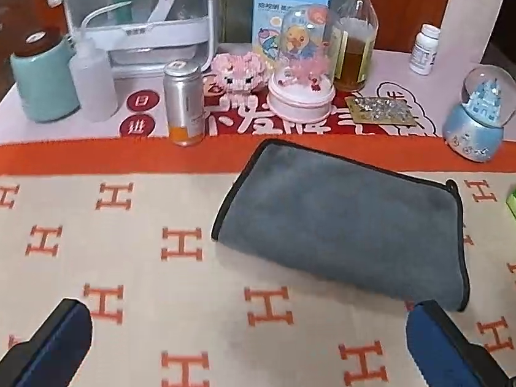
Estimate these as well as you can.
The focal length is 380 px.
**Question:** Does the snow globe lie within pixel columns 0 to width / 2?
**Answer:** No.

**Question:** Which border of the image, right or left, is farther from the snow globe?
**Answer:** Left.

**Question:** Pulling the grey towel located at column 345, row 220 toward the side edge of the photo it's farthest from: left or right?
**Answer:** Left.

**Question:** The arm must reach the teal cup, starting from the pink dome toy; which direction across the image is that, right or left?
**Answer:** Left.

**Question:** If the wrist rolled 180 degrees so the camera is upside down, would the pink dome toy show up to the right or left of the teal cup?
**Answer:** Left.

